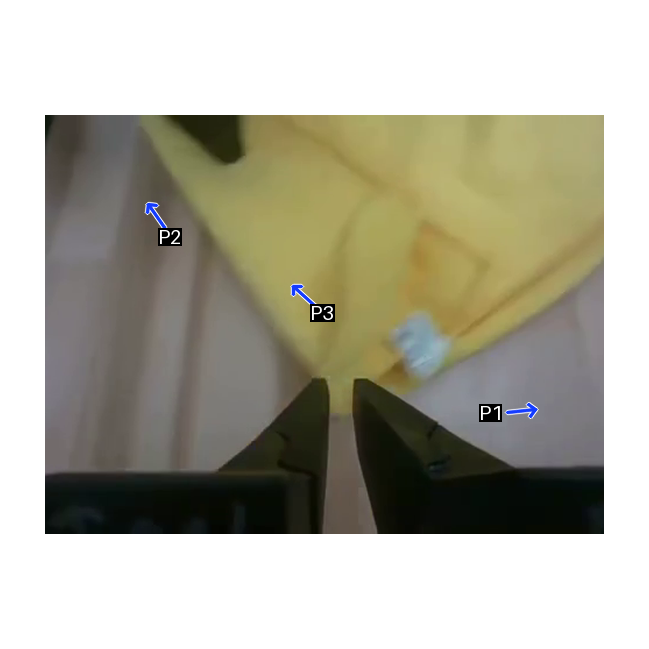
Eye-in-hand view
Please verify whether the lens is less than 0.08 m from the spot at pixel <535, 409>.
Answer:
No
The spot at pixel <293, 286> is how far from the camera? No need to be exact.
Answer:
0.17 m, roughly.
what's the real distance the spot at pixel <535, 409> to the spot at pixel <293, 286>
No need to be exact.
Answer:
It's about 0.12 m.
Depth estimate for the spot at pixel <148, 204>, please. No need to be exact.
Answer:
I'd estimate 0.19 m.
